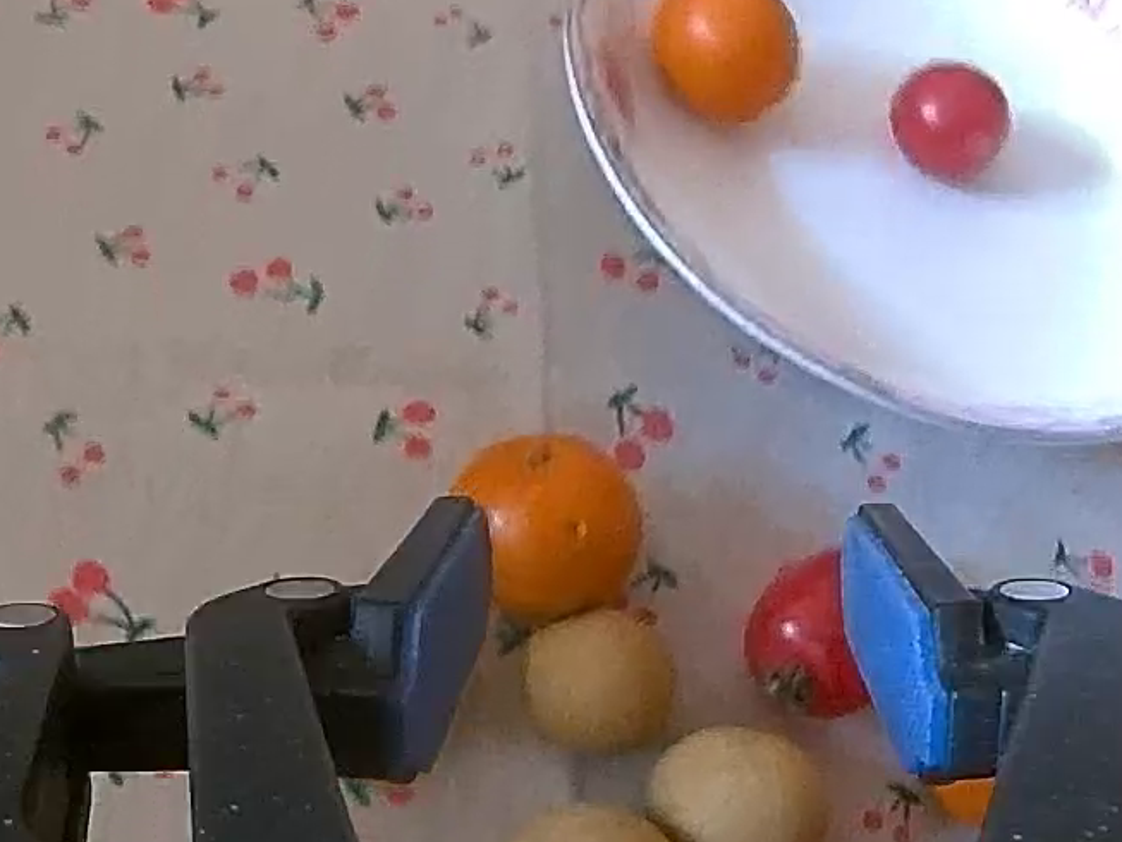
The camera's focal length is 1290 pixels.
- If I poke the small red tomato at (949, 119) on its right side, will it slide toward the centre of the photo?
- Yes
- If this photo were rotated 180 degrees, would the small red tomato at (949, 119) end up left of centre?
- Yes
